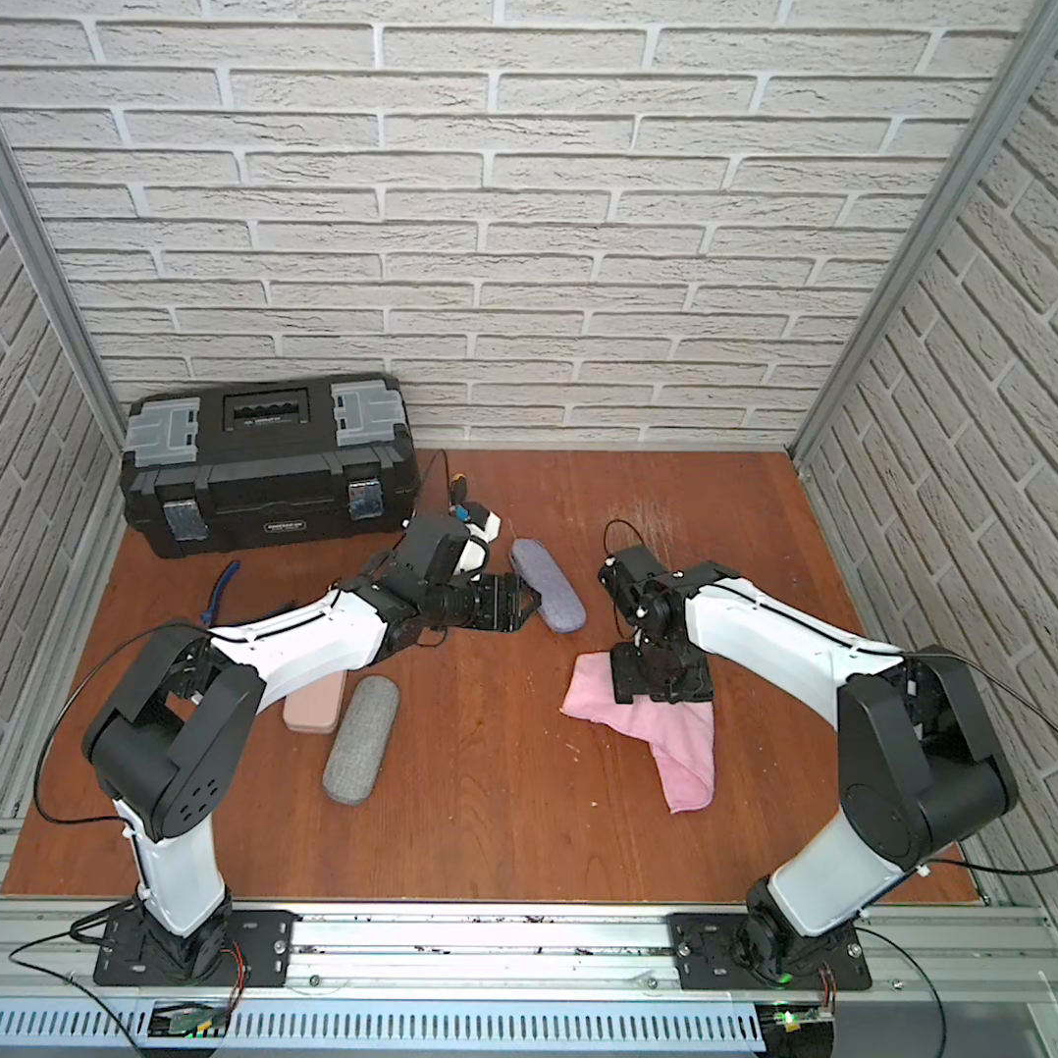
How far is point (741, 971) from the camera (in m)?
0.742
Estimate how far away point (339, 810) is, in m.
0.850
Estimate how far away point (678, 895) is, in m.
0.797
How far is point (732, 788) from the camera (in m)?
0.871
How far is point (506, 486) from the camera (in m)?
1.182
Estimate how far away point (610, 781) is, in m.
0.878
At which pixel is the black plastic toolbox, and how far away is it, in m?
(233, 471), 0.972 m
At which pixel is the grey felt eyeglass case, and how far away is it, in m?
(363, 734), 0.872 m
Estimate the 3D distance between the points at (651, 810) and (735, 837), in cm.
9.7
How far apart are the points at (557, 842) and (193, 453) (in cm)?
68.0
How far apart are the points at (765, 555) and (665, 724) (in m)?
0.383
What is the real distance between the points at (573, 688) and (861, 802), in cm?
44.7
